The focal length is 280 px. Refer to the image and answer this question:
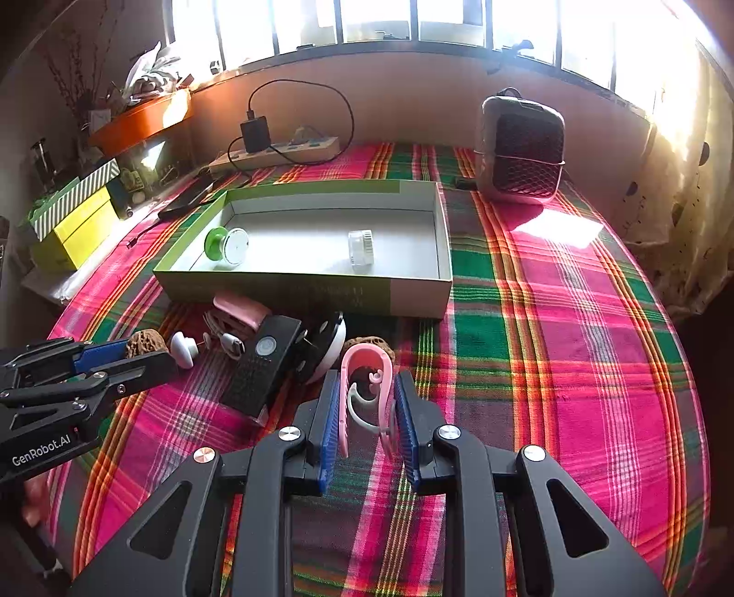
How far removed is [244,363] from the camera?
14.8 centimetres

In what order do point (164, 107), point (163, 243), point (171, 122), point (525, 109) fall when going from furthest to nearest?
point (171, 122) > point (164, 107) > point (163, 243) > point (525, 109)

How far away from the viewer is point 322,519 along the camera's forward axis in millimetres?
109

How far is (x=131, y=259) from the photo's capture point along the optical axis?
287 mm

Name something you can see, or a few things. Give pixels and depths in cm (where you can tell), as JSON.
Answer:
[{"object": "green spool", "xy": [227, 246], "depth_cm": 22.1}, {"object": "small clear jar", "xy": [360, 248]}, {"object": "speaker", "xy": [523, 152], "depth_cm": 24.6}, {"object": "pink clip", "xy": [385, 394], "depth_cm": 11.1}, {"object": "open green box", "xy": [413, 294], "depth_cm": 17.4}, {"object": "white knob", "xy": [184, 349], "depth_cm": 15.5}]

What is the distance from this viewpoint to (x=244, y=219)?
30.0 centimetres

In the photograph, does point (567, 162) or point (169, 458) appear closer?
point (169, 458)

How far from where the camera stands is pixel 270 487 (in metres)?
0.056

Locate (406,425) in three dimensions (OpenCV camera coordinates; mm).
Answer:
(13, 37, 83)

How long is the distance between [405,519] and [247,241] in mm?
248

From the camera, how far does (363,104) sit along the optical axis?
1.456 ft

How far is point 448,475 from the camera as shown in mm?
65

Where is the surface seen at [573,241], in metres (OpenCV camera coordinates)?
(0.235, -0.075, 0.248)

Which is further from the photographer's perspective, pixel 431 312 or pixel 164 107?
pixel 164 107

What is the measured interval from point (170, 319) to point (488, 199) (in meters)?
0.371

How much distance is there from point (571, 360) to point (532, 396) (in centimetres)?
4.7

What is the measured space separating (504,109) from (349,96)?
13.49 inches

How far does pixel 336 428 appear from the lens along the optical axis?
0.097 metres
